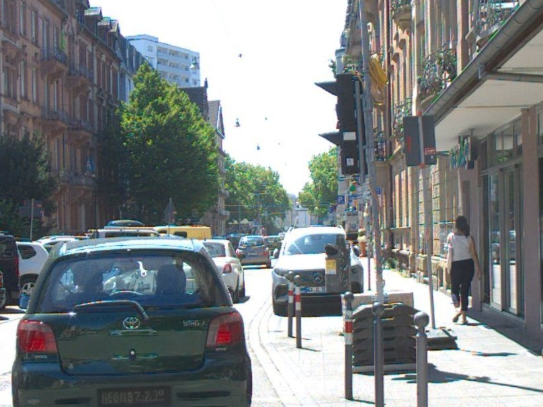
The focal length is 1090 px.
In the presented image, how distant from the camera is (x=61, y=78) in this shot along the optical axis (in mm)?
73916

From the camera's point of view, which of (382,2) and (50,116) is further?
(50,116)

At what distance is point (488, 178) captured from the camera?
1674 centimetres

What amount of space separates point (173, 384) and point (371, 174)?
3756 centimetres

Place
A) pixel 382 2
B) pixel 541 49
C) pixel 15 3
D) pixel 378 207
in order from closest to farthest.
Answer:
pixel 541 49 → pixel 382 2 → pixel 378 207 → pixel 15 3

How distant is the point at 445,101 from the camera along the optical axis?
14.1 meters

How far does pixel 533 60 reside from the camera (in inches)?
421

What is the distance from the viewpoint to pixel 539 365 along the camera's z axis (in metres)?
11.4

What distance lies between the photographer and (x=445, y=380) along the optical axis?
10.7m

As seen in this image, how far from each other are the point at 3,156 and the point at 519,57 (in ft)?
143

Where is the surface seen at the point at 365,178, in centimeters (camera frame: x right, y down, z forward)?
(390, -97, 4565)

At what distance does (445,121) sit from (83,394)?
10.7 m

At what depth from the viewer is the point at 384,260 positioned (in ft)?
127

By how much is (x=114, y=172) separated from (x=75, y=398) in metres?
72.6

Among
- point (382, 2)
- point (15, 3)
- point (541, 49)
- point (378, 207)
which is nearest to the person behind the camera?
point (541, 49)

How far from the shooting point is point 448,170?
2046cm

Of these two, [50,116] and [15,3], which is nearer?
[15,3]

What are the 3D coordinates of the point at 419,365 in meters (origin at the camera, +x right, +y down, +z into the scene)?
(1.64, 1.70, 12.04)

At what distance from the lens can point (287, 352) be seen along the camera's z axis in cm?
1393

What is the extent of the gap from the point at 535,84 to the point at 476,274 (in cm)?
659

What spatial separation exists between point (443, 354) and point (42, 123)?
194 ft

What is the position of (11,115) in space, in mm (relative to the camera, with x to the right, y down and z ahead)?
(-15331, -4960, 63423)
